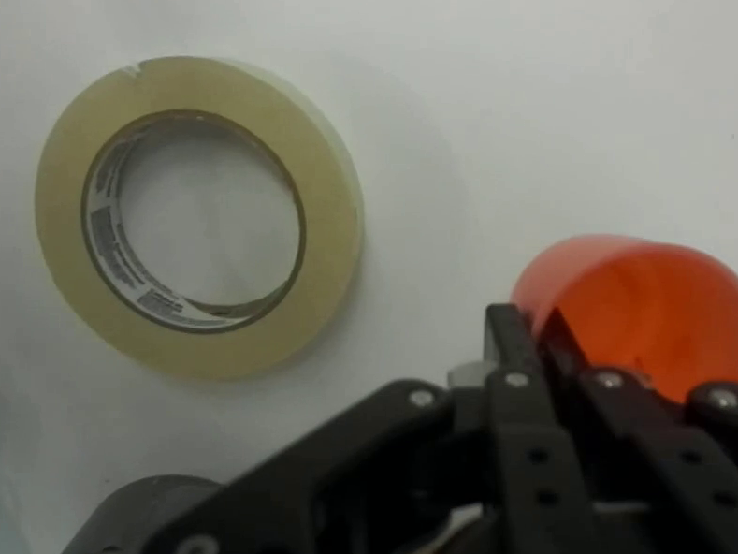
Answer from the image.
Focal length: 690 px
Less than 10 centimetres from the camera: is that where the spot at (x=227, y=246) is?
No.

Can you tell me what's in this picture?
A black robotic gripper is next to a shiny orange-red rounded object, with a roll of tan tape nearby on a white surface.

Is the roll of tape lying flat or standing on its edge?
Lying flat

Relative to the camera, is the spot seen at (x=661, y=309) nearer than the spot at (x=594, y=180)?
Yes.

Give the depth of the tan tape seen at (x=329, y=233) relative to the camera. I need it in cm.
24.6

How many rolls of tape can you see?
There is one roll of tape.

